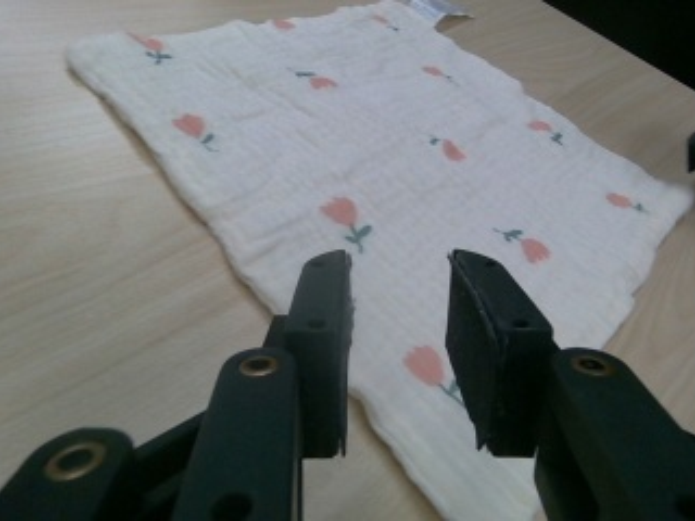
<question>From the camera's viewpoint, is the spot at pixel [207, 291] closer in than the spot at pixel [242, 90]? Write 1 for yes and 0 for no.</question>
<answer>1</answer>
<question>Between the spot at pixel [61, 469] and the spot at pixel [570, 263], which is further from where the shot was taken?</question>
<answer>the spot at pixel [570, 263]</answer>
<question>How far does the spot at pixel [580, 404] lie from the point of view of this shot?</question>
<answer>0.061 meters</answer>
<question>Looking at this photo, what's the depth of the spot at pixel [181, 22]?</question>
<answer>0.283 meters</answer>
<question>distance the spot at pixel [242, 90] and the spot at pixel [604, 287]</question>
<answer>0.212 meters</answer>
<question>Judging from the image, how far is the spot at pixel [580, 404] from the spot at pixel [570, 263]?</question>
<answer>0.189 meters</answer>
